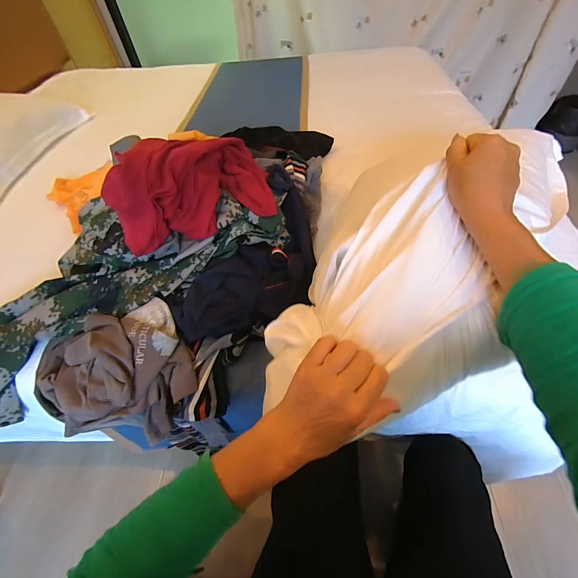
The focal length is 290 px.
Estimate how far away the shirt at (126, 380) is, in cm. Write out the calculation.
Edges: (35, 376), (197, 376)
Real span ~ 28.2 cm
Span in pixels = 197 - 35 = 162 px
Distance = focal length * real span / span in pixels = 290 * 28.2 / 162 = 50.5 cm
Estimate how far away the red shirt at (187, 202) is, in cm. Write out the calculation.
Edges: (111, 209), (256, 162)
Real span ~ 26.7 cm
Span in pixels = sqrt((256 - 111)**2 + (209 - 162)**2) = 152 px
Distance = focal length * real span / span in pixels = 290 * 26.7 / 152 = 50.9 cm
